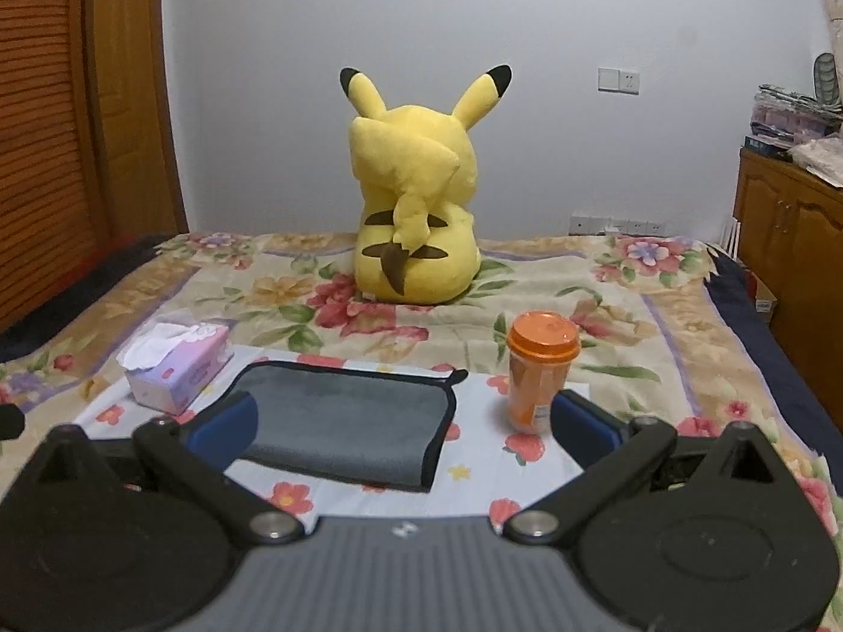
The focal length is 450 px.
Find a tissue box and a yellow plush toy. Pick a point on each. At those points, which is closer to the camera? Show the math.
Tissue box: pixel (165, 388), depth ≈ 50.8 cm
Yellow plush toy: pixel (412, 157), depth ≈ 71.1 cm
Comparison: 50.8 < 71.1
Closer: tissue box
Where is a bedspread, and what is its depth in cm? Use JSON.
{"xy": [659, 352], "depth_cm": 64.8}
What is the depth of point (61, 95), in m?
0.736
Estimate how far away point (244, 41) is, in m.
1.615
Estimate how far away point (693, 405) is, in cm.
53.1
